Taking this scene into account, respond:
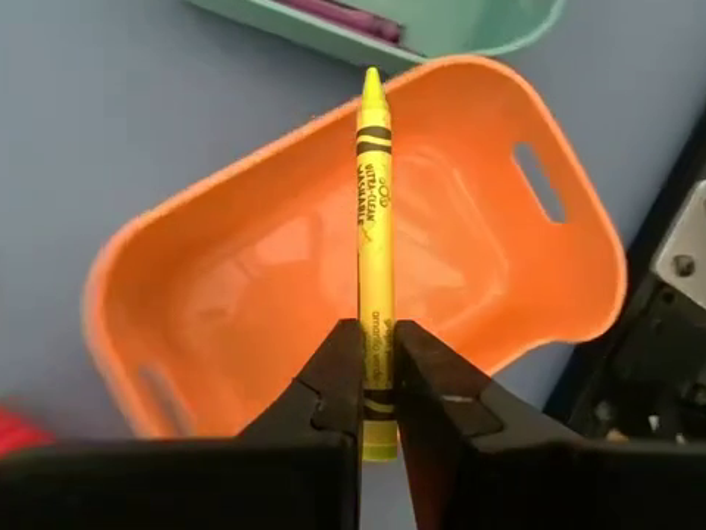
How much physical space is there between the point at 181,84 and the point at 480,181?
5.13 inches

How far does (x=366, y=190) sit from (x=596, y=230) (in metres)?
0.101

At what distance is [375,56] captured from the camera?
0.177 meters

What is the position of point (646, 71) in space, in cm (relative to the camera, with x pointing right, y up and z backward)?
(14.0, 9.2, -23.2)

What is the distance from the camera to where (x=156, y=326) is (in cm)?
17.7

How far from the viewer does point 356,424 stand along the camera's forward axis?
0.207 ft

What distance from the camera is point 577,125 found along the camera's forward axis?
225 mm

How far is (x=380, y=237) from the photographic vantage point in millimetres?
101

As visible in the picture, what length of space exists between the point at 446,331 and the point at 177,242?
117 mm

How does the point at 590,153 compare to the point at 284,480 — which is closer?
the point at 284,480

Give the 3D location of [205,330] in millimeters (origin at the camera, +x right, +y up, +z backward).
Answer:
(-61, -27, -193)

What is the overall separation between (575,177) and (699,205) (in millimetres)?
97

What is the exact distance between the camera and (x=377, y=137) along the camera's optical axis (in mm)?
102

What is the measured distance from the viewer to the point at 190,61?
19.4cm

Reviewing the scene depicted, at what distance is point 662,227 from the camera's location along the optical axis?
0.220m

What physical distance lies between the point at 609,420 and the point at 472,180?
0.117 m

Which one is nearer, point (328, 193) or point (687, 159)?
point (328, 193)

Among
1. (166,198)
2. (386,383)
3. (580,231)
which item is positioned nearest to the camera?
(386,383)

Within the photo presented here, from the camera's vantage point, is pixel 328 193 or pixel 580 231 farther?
pixel 328 193

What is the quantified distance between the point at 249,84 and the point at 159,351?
0.114 metres

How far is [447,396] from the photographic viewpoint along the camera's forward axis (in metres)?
0.069

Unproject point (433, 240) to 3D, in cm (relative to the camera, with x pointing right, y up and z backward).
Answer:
(3.5, 1.1, -21.1)

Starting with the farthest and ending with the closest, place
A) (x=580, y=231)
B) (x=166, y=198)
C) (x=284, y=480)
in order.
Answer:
(x=166, y=198) → (x=580, y=231) → (x=284, y=480)
